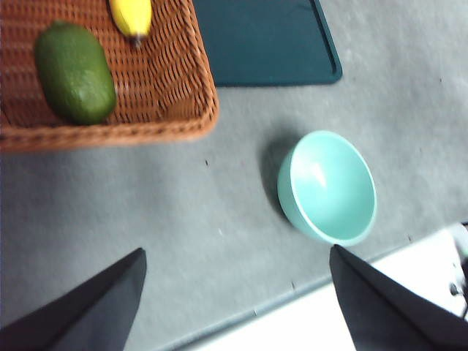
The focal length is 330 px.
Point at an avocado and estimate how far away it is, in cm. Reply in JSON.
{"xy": [75, 77], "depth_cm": 24.1}
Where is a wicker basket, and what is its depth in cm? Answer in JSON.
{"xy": [163, 80], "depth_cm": 32.2}
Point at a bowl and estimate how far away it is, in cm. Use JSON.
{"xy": [327, 197], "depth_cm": 40.4}
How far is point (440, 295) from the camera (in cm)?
47.4
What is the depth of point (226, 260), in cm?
32.5
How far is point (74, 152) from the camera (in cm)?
28.2
